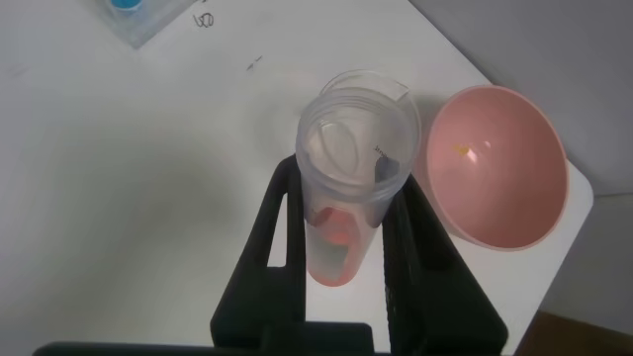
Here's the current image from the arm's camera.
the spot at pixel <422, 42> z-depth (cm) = 36.9
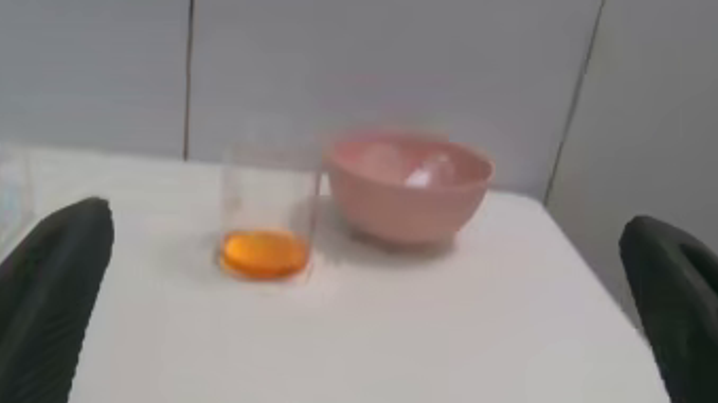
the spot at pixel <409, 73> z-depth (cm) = 72.2
